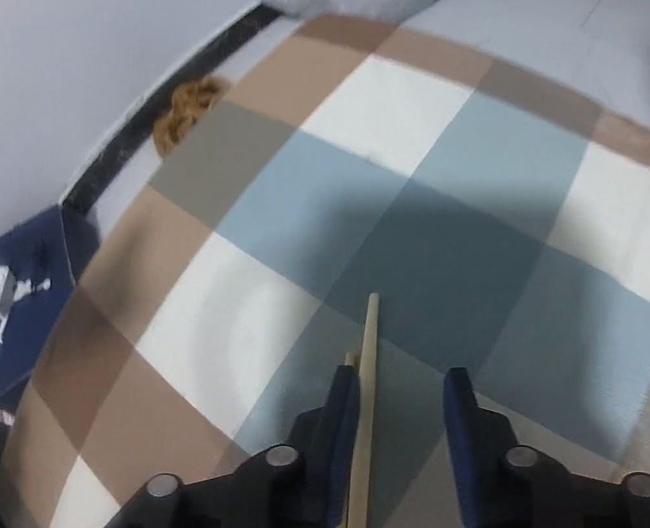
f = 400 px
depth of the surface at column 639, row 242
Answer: 11.6 centimetres
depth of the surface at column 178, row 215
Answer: 16.7 centimetres
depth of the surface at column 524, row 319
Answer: 11.9 centimetres
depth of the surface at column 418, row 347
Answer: 12.4 centimetres
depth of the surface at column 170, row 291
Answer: 15.2 centimetres
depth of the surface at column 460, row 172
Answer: 14.5 centimetres
